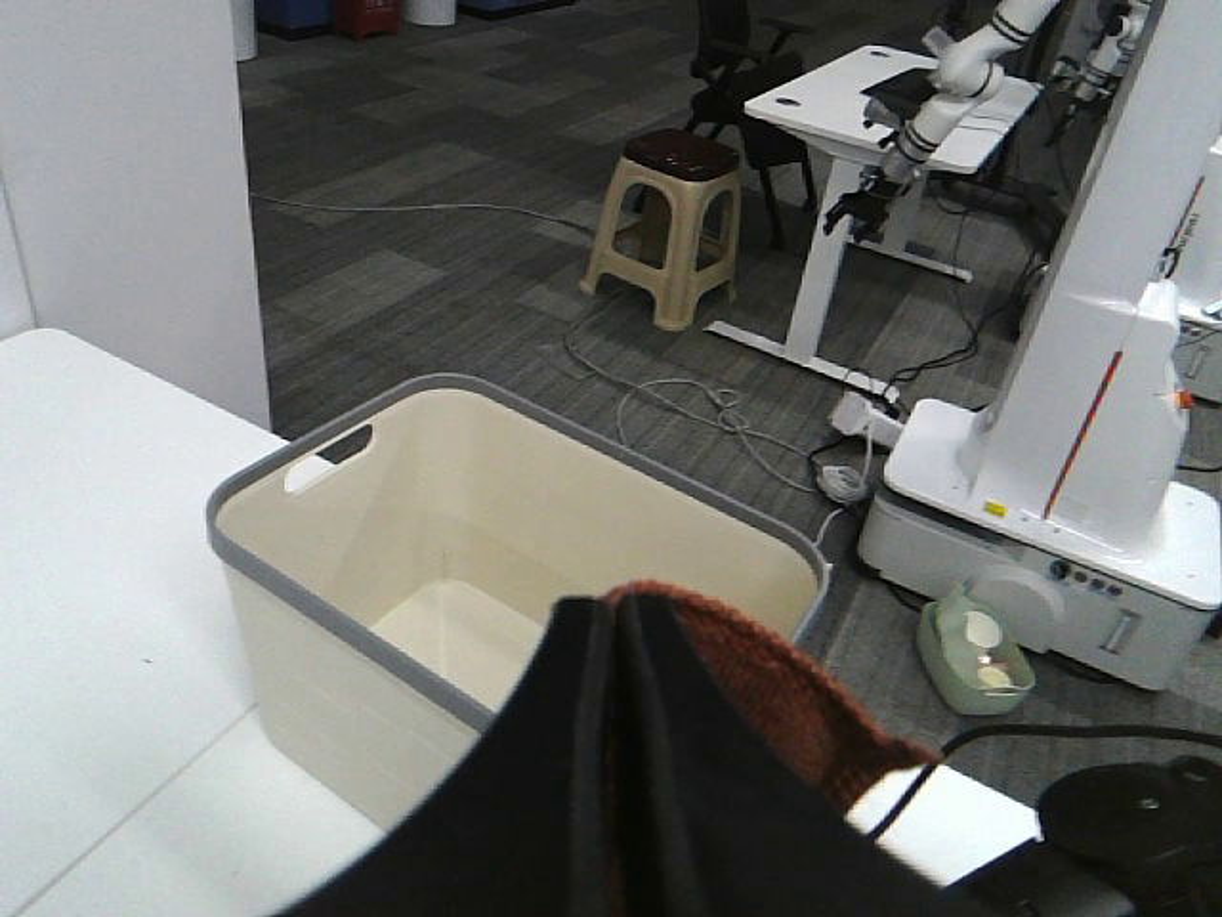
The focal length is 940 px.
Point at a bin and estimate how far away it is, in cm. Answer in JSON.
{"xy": [396, 572], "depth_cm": 80.3}
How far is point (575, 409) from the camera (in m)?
2.41
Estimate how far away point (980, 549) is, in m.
1.90
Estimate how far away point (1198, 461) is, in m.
2.57
